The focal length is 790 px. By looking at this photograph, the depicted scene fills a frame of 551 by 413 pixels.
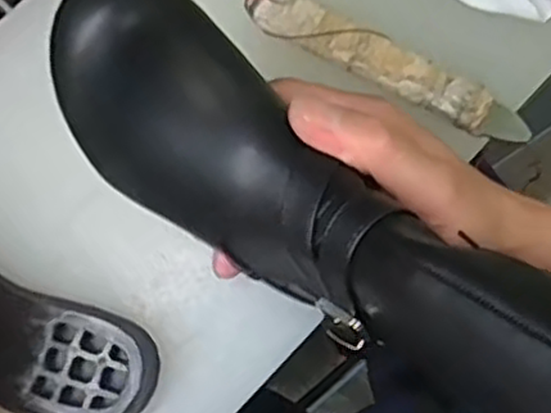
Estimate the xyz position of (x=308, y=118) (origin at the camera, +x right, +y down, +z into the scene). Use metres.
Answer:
(0.013, -0.034, 0.302)

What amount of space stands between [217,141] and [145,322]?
0.485ft

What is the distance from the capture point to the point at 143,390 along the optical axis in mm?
392

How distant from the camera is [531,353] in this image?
0.22 m

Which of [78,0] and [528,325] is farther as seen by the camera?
[78,0]

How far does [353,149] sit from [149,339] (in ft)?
0.56

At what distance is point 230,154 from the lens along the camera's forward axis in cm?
30.8

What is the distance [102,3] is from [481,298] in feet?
0.56

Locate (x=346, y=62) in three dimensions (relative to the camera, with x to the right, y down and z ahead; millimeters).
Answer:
(39, -79, 429)

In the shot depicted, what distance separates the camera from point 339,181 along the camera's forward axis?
30.1cm

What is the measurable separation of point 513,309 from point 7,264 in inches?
10.92

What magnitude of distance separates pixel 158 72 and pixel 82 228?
0.15 meters

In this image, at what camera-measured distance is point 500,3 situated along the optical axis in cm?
43.7

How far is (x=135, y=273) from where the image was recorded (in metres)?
0.42

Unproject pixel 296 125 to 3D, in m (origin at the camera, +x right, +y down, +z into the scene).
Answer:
(0.008, -0.031, 0.304)

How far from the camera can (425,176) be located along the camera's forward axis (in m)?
0.31

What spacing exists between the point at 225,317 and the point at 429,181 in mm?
154

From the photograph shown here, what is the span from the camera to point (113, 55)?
0.966ft

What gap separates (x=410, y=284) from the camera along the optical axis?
0.866ft
